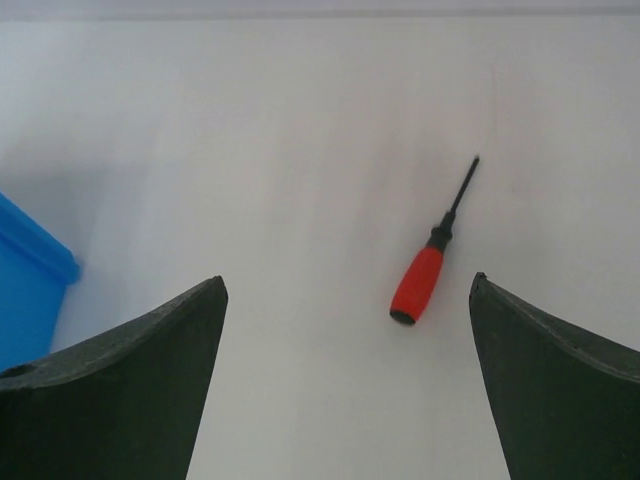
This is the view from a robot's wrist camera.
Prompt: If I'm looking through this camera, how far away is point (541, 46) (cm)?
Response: 43.3 cm

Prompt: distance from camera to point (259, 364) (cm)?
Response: 29.7 cm

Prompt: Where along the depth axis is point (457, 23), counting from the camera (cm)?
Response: 47.5 cm

